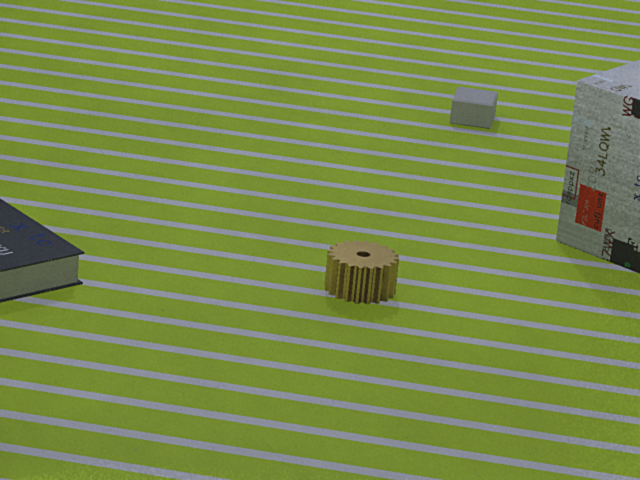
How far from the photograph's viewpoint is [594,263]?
4.017 ft

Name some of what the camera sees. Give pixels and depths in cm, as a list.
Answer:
- gear (361, 272): 114.6 cm

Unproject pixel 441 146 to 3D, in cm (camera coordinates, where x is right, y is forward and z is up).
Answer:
(6.9, 136.6, 5.3)

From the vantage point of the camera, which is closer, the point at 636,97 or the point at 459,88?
the point at 636,97

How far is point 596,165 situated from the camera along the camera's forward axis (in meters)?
1.218

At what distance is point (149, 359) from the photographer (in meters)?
1.076

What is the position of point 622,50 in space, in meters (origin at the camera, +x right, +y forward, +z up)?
(0.198, 1.564, 0.124)

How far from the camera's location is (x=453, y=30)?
157.3 centimetres

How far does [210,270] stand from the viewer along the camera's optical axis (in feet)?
3.852

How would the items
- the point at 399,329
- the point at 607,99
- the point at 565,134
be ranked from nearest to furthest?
the point at 399,329 < the point at 607,99 < the point at 565,134

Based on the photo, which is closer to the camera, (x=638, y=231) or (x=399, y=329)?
(x=399, y=329)

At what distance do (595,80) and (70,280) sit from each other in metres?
0.287

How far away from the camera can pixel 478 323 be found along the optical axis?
3.750 ft

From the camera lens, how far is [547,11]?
1632 mm

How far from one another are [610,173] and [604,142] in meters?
0.016

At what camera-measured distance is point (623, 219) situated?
1215 millimetres

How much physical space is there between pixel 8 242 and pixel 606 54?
54.4cm

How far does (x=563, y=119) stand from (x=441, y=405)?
40.8 cm
